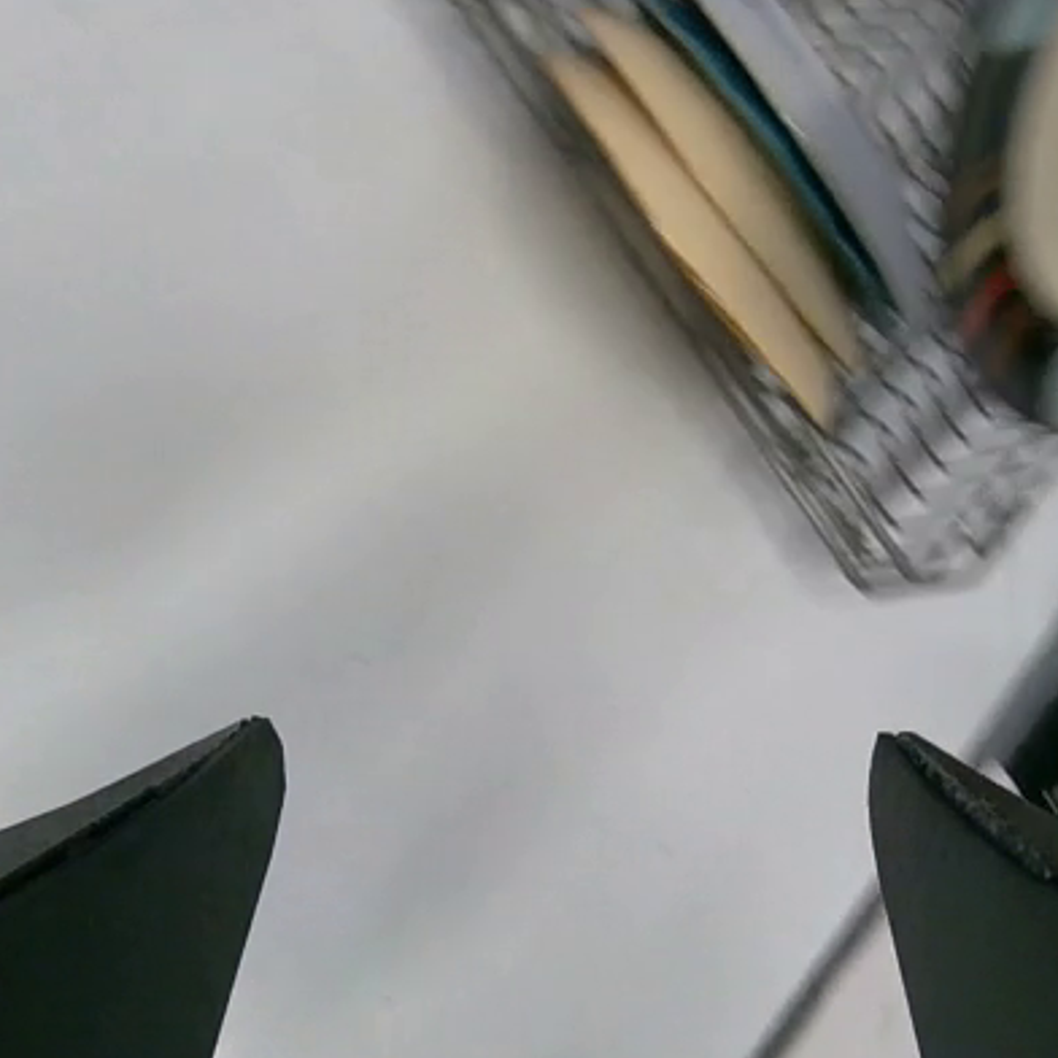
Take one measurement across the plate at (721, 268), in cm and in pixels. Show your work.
Real size ≈ 17.5 cm
Edges: (561, 55), (833, 414)
Size in pixels = sqrt((833 - 561)^2 + (414 - 55)^2) = 450 px
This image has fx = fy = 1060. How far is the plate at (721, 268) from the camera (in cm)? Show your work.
Distance = focal length * real size / size in pixels = 1060 * 17.5 / 450 = 41.2 cm
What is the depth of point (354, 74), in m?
0.471
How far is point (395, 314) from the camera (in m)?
0.470
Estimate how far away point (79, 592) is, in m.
0.393
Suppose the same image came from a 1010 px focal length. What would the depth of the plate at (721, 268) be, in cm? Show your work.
Distance = focal length * real size / size in pixels = 1010 * 17.5 / 450 = 39.3 cm
